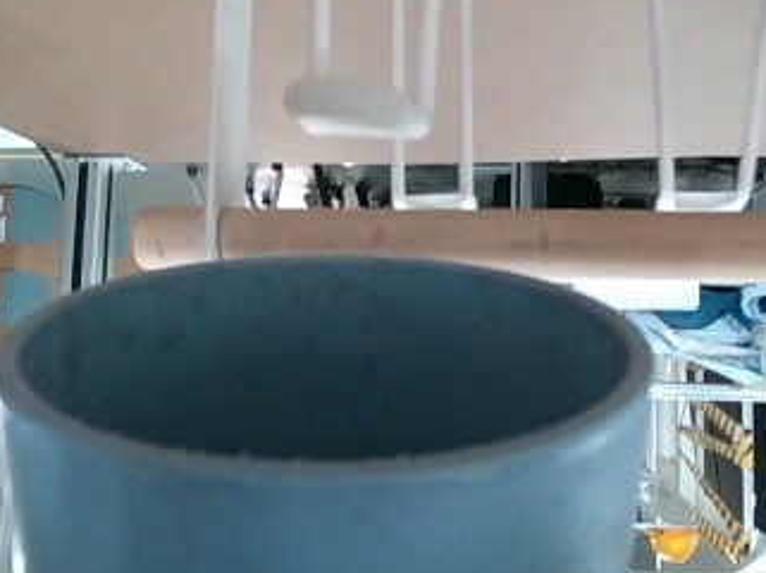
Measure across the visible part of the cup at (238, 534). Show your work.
Actual span ≈ 6.5 cm
Edge pixels: (20, 534), (631, 534)
Span in the image = 631 − 20 = 611 px
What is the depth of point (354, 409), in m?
0.144
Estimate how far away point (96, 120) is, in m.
0.775
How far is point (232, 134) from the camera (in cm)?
19.3
